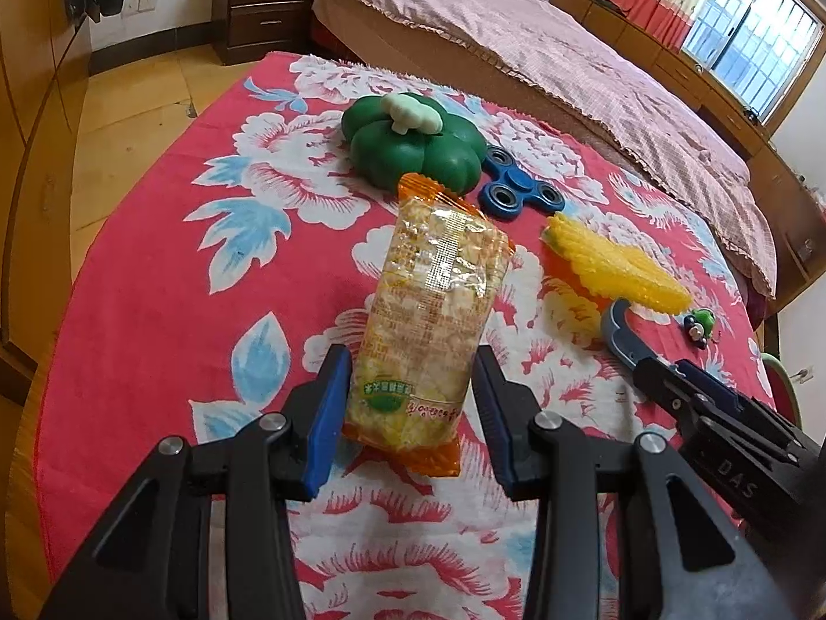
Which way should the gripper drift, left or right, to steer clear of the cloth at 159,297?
right
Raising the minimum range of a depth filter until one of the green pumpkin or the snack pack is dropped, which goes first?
the snack pack
